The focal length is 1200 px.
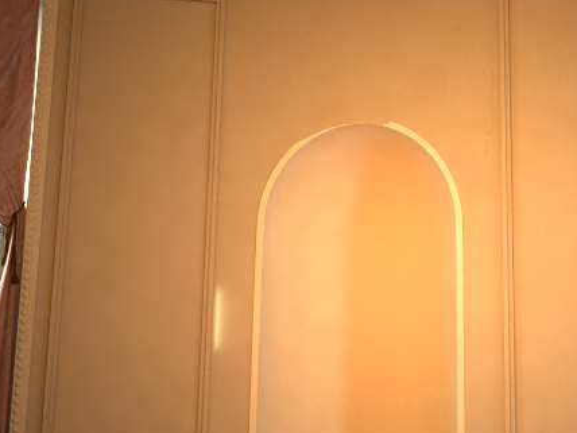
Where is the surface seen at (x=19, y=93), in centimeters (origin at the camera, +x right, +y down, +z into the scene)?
(-120, -55, 561)

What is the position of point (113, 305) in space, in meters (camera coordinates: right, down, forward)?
(-0.77, 0.40, 5.49)

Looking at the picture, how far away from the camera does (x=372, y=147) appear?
231 inches

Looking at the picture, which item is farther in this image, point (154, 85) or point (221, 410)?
point (154, 85)

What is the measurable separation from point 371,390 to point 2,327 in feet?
5.71

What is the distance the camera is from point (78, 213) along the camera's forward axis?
18.3ft

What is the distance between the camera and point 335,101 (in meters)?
5.75

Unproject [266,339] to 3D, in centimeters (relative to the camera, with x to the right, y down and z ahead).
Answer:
(-10, 57, 561)

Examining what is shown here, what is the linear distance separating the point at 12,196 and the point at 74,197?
0.86ft

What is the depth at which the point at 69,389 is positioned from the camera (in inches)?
211

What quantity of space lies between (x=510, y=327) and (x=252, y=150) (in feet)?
4.85

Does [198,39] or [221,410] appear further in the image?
[198,39]

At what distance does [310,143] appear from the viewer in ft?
18.9

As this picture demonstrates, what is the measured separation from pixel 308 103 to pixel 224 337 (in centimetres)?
119

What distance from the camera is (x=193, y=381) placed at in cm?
545

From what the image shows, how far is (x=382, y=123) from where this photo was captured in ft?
18.7

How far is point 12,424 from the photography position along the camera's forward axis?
5.28 m

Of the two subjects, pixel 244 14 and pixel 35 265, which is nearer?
pixel 35 265

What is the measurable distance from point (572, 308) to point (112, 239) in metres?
2.09

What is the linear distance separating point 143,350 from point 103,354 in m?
0.17

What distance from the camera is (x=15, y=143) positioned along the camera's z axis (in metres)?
5.58
